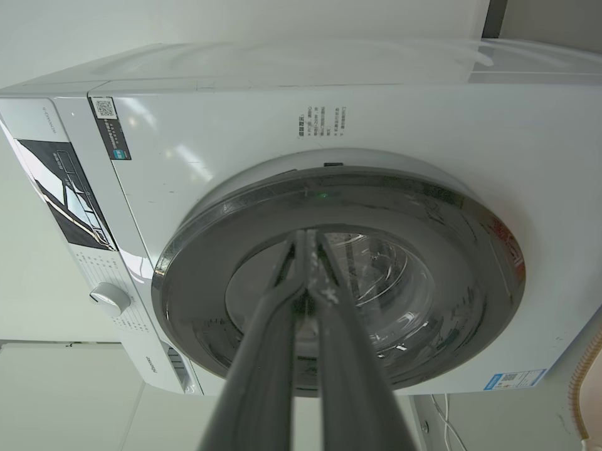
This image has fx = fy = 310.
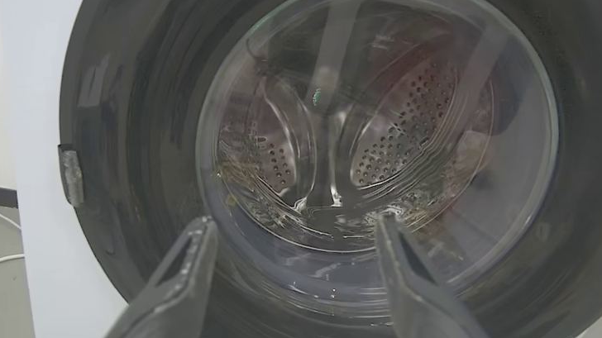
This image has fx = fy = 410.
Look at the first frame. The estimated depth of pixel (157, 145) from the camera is 32.6 cm.
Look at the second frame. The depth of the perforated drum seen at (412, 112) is 40.0 cm.
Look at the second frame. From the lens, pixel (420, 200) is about 44.2 cm away.
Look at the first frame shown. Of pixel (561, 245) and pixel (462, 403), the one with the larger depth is pixel (462, 403).
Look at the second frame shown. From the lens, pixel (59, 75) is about 32.7 cm away.
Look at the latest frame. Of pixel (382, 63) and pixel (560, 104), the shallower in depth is pixel (560, 104).
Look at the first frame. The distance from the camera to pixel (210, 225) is 32.2 cm.
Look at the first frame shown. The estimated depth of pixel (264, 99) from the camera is 30.7 cm.
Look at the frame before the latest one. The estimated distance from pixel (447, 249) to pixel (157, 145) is 35.3 cm.
